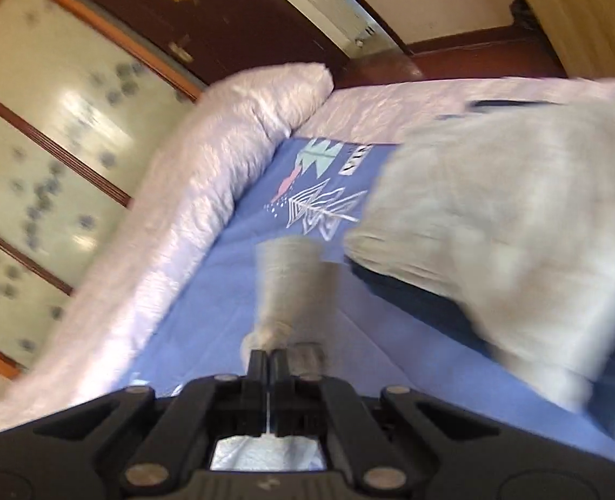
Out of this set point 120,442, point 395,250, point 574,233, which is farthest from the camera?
point 395,250

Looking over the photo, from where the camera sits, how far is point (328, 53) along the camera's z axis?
2577mm

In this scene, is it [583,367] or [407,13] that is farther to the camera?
[407,13]

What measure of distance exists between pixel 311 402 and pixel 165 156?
1388 mm

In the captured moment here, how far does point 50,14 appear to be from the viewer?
1615 millimetres

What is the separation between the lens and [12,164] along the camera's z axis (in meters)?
1.762

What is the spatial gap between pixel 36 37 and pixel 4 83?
1.027 feet

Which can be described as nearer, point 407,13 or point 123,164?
point 407,13

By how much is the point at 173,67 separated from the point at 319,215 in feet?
6.110

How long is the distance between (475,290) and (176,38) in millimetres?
2339

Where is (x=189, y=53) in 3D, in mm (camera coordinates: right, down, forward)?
(-654, -1149, 2090)

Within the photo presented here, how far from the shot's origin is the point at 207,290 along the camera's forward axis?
0.788m

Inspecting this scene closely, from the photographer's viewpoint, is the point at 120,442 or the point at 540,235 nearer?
the point at 120,442

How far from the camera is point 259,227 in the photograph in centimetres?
77.3

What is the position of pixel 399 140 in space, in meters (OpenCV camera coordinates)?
(0.139, -0.163, 0.583)

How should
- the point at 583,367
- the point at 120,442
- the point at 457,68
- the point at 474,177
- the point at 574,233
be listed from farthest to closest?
the point at 457,68 → the point at 474,177 → the point at 574,233 → the point at 583,367 → the point at 120,442

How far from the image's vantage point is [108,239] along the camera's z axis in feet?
6.898

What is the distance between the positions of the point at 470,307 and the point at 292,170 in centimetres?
60.6

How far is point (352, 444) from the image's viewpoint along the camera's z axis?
0.066 m

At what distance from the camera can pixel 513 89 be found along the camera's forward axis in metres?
0.432

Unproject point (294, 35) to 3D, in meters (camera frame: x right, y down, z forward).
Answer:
(-0.057, -1.425, 2.437)

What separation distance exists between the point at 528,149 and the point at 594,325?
0.486 ft

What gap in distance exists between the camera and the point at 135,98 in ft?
6.424
